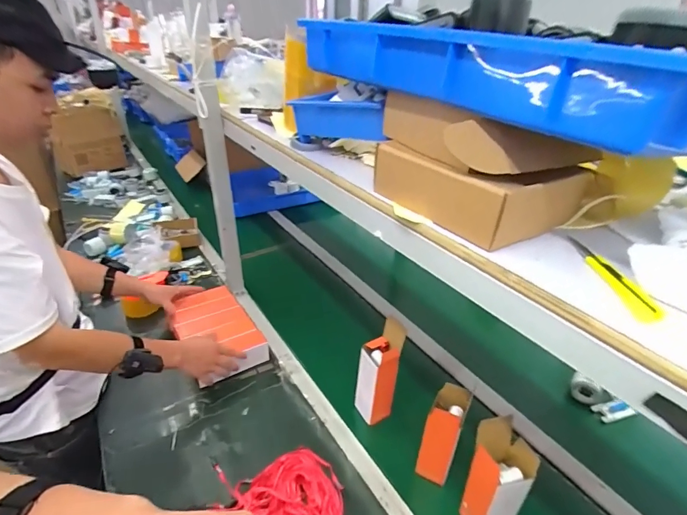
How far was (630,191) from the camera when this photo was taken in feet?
1.672

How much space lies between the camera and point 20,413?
0.774m

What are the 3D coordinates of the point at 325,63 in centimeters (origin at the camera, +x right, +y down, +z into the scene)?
(-2.8, -30.0, 61.3)

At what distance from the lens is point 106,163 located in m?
2.169

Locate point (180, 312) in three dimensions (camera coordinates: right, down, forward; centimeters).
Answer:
(-43.9, 14.8, 106.7)

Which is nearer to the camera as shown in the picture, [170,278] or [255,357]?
[255,357]

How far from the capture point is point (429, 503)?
84.0 centimetres

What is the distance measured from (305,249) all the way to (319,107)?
98.9 centimetres

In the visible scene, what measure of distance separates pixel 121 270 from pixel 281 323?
1.607 ft

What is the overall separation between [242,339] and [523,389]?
783mm

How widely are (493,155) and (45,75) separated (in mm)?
692

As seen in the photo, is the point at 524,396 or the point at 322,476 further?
the point at 524,396

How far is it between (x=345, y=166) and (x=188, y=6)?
40.80 inches

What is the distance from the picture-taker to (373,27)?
1.541ft

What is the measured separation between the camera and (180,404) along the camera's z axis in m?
0.912

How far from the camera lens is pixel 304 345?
116.7 cm

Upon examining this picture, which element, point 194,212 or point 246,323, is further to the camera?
point 194,212

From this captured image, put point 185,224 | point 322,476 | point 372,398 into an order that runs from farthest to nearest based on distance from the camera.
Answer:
point 185,224 > point 372,398 > point 322,476

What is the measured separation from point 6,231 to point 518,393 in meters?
1.199

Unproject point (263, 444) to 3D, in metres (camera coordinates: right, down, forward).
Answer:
(-0.166, 0.389, 0.823)

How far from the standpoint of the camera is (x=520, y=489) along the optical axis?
2.006 feet

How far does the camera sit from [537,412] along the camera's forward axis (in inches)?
40.61

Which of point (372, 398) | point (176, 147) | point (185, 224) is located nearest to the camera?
point (372, 398)
